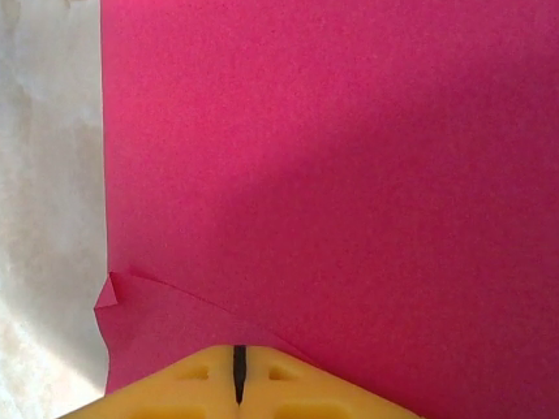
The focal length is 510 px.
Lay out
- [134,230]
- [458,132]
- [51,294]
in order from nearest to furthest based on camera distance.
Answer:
[458,132] → [134,230] → [51,294]

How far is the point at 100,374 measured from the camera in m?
0.137

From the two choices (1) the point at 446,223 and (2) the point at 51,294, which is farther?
(2) the point at 51,294

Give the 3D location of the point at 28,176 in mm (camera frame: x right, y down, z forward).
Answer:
(-75, -10, 147)

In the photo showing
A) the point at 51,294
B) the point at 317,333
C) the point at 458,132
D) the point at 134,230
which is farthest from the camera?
the point at 51,294

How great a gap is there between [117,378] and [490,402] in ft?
0.305

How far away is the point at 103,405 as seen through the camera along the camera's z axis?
0.228 ft

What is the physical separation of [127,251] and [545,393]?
0.087 metres

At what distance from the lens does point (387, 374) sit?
0.258ft

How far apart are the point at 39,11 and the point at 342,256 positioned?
0.105 meters

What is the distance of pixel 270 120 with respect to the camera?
0.276 feet

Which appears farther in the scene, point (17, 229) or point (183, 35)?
point (17, 229)

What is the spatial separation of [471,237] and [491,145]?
0.012 meters

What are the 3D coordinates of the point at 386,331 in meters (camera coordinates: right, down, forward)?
(0.015, 0.018, 0.077)

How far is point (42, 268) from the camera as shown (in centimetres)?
15.0

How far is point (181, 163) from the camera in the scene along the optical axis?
10.0 cm

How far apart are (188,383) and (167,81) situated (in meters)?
0.056

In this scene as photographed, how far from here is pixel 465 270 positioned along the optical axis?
0.068 meters

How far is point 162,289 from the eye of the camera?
4.36 inches

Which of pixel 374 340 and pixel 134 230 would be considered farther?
pixel 134 230

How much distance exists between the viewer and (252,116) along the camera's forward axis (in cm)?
8.6

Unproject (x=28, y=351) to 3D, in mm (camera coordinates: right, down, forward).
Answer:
(-84, 48, 168)

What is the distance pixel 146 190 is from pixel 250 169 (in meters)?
0.032
